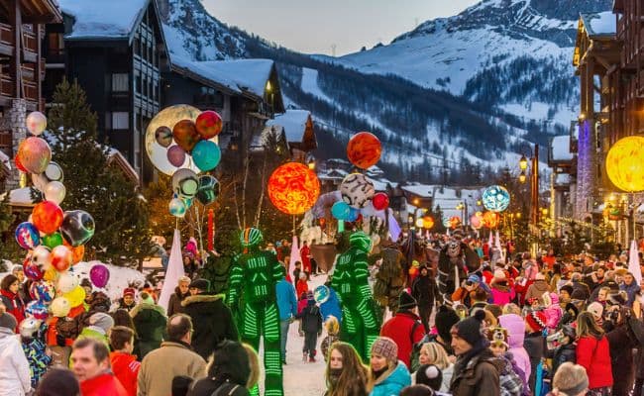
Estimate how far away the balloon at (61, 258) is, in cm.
1553.1
